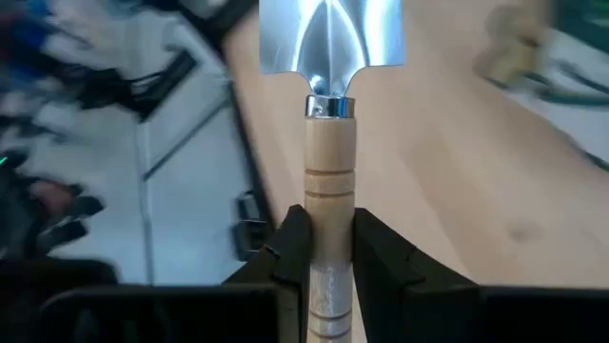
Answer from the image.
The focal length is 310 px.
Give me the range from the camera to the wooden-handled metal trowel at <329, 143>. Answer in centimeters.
9.3 cm
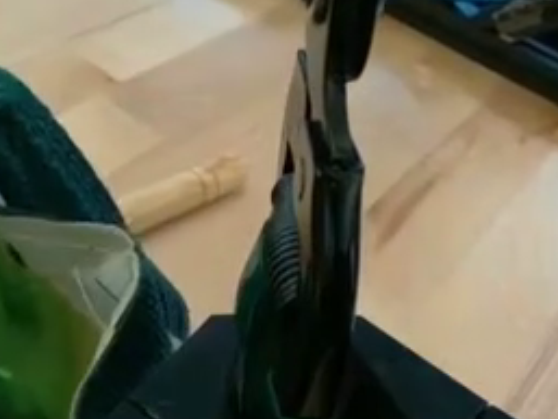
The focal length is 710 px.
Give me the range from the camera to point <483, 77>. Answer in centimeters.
44.1 cm
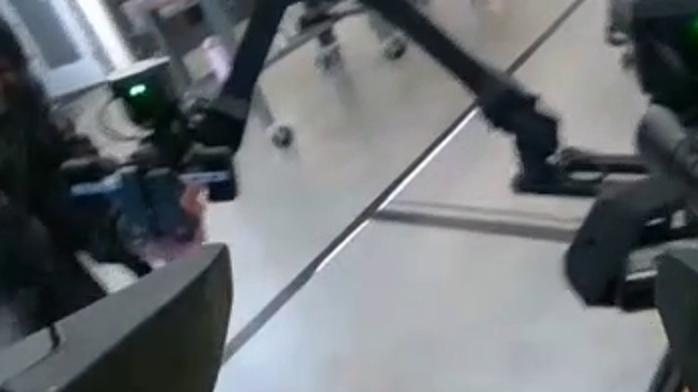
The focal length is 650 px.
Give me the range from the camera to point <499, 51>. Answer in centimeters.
360.9 cm
